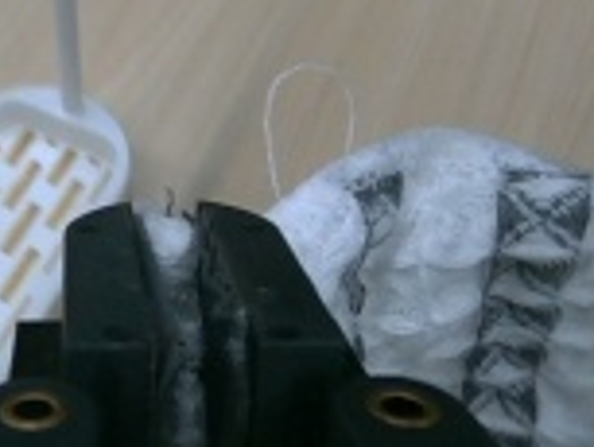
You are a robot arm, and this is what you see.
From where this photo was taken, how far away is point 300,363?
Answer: approx. 0.078 metres
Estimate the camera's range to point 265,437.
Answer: approx. 0.079 metres
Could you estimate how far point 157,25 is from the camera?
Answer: approx. 0.351 metres
